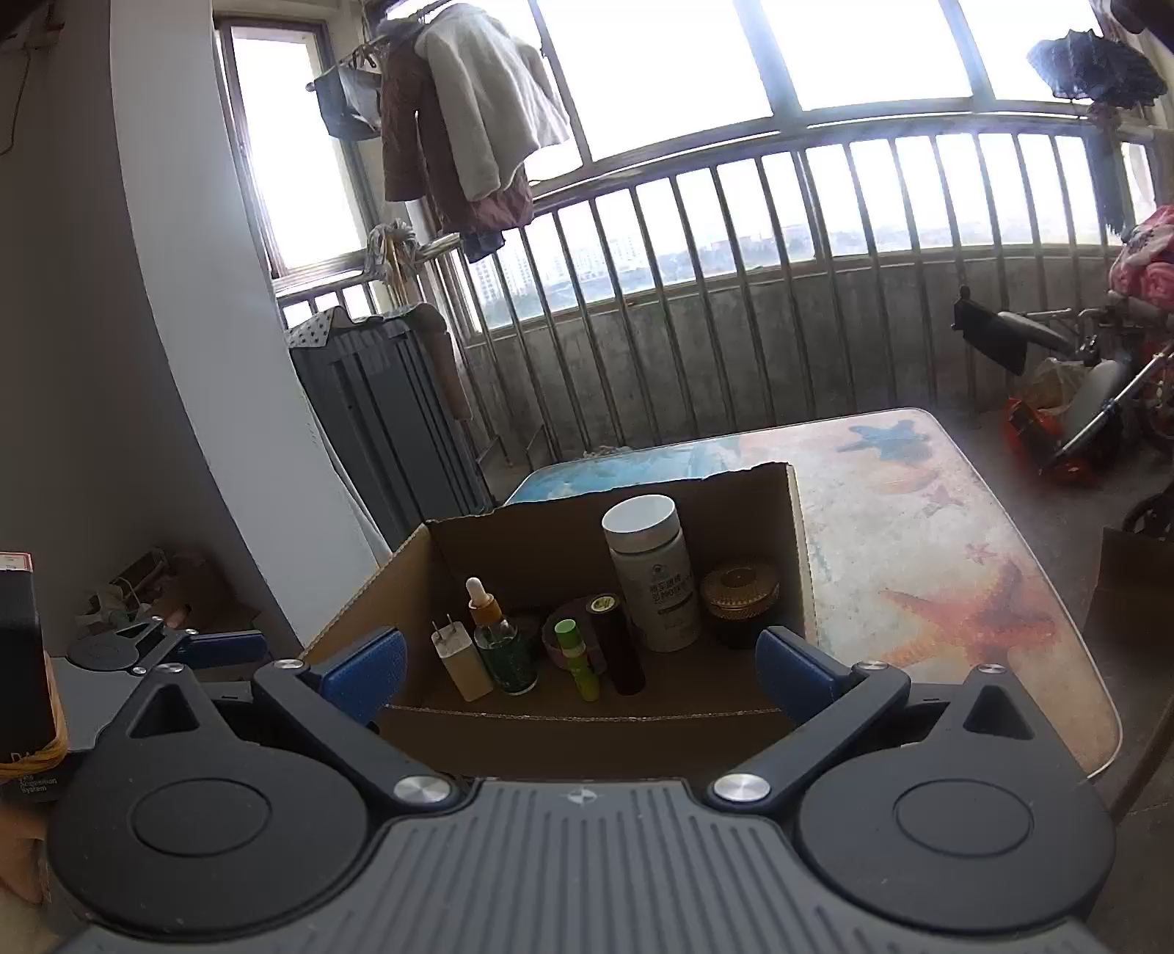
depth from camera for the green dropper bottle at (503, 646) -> 0.394m
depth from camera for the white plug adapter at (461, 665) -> 0.404m
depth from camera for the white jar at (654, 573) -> 0.379m
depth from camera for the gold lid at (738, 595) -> 0.371m
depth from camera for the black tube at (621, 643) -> 0.358m
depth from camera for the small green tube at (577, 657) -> 0.368m
